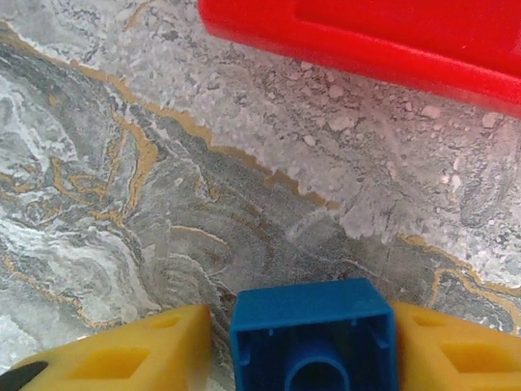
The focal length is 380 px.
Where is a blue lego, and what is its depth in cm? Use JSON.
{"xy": [314, 346], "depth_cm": 7.7}
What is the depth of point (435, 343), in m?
0.068
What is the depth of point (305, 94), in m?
0.092
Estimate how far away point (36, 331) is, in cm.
9.2
